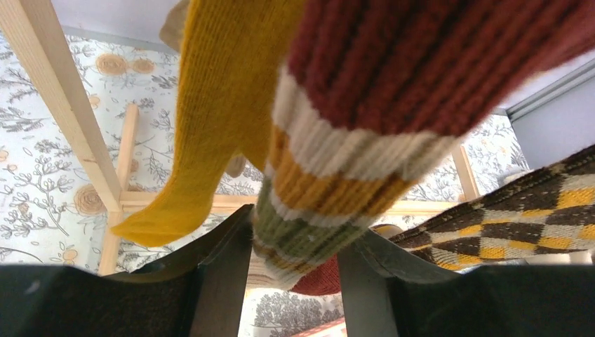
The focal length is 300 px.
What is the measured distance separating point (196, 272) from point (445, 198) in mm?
581

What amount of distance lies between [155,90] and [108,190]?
0.693 feet

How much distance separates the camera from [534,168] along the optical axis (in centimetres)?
71.9

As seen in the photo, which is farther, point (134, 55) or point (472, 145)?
point (472, 145)

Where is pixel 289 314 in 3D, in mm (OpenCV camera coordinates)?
(-12, 182, 382)

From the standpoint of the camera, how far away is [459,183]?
59.5 cm

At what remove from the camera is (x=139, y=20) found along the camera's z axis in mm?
433

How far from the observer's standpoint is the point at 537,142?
75.5cm

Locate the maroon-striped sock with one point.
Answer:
(365, 133)

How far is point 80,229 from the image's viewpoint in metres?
0.337

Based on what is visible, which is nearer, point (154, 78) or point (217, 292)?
point (217, 292)

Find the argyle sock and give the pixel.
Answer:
(519, 224)

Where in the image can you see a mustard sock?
(210,127)

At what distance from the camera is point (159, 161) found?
1.310 feet

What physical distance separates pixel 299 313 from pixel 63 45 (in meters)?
0.363

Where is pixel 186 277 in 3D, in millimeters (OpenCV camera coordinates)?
(-24, 23, 64)

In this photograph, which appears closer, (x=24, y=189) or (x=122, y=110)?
(x=24, y=189)

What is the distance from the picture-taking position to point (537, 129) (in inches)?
29.74

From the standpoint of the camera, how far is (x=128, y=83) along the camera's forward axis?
42.6cm

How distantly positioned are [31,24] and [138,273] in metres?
0.122
